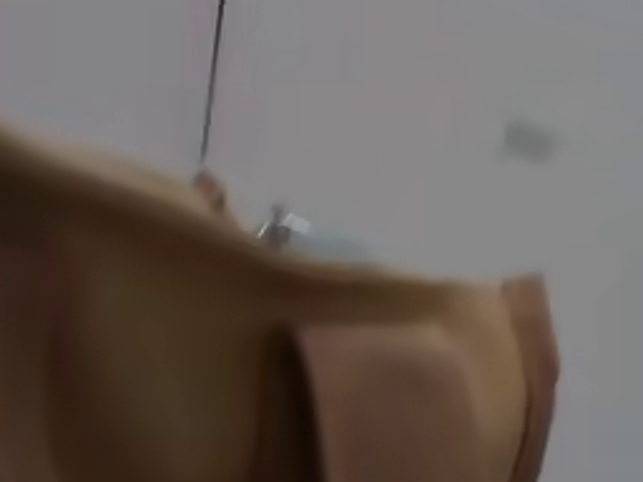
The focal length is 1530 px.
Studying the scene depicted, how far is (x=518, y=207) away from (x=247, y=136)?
181 millimetres

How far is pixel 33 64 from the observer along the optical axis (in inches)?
30.89

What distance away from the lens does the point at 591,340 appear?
878 mm

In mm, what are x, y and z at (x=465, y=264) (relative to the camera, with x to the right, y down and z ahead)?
(86, 14, 904)

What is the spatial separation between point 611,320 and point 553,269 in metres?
0.044

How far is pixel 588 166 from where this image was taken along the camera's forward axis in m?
0.879

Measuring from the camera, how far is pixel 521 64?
89.4cm

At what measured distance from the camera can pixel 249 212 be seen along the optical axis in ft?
3.137

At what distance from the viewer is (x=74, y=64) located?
818 mm

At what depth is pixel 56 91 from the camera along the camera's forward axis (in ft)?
2.644

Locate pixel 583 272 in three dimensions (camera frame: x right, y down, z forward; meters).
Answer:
(0.152, 0.018, 0.880)

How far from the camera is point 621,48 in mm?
872

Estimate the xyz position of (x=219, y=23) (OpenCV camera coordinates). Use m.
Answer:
(-0.064, -0.137, 0.965)

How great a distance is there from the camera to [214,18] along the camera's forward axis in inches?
37.90
